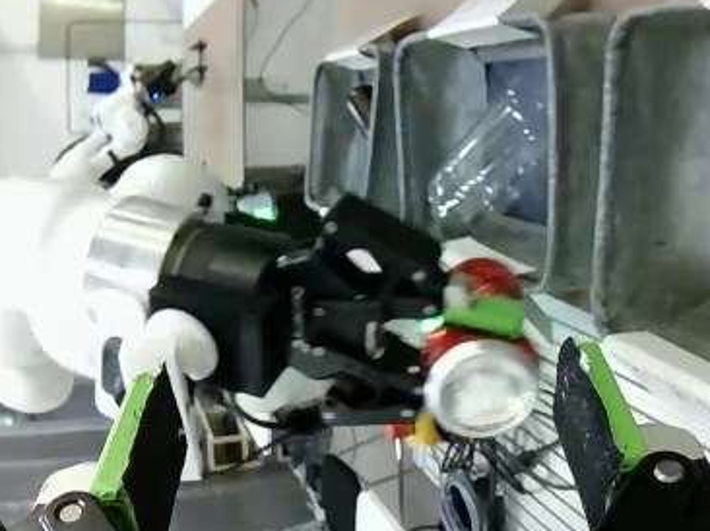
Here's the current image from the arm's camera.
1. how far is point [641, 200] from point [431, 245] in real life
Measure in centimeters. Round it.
20 cm
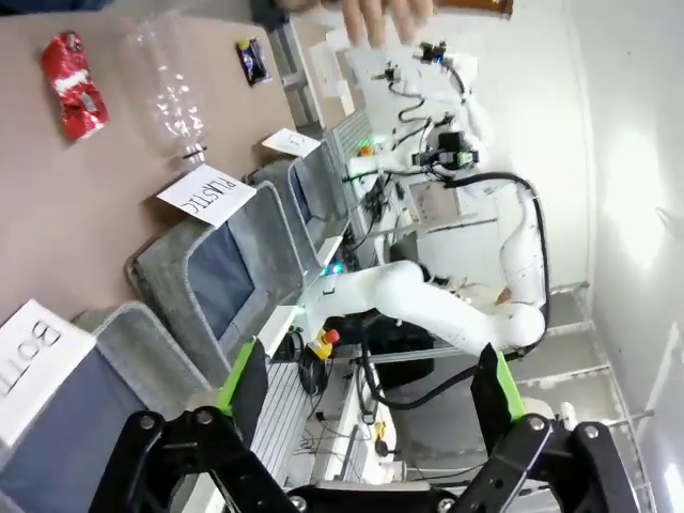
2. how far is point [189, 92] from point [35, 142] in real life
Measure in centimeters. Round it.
33 cm
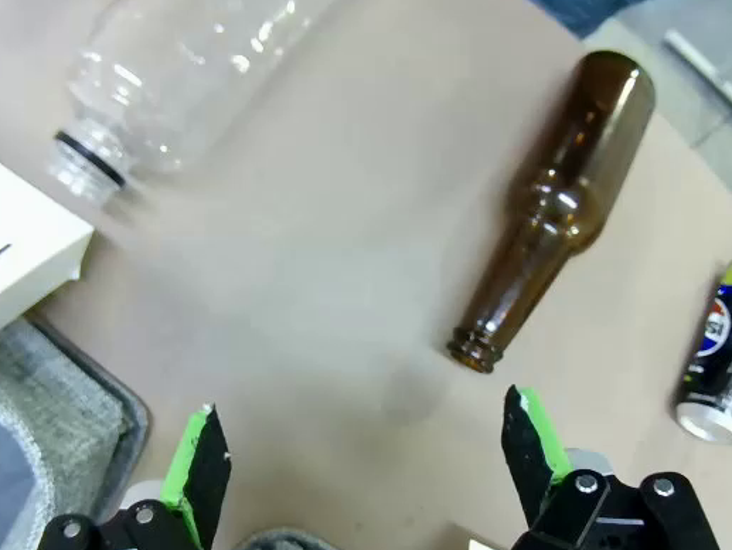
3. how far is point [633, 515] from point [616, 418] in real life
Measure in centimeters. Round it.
21 cm
